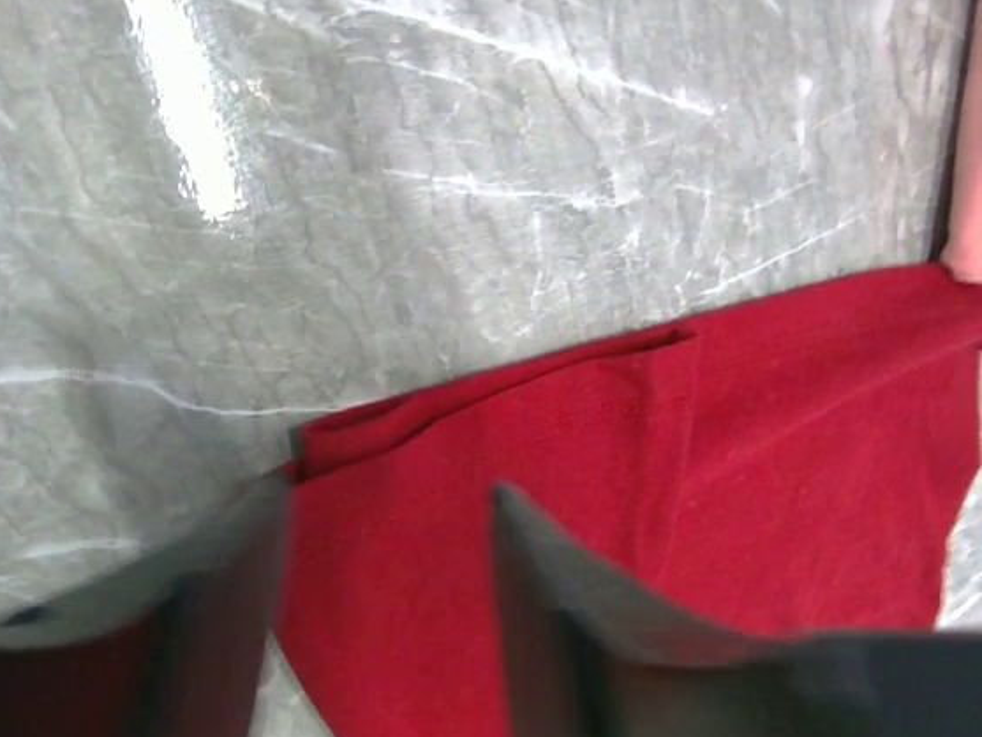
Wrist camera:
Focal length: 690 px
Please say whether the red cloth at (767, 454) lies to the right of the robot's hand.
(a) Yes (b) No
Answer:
(a)
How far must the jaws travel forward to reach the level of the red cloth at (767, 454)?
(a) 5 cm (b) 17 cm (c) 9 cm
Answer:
(c)
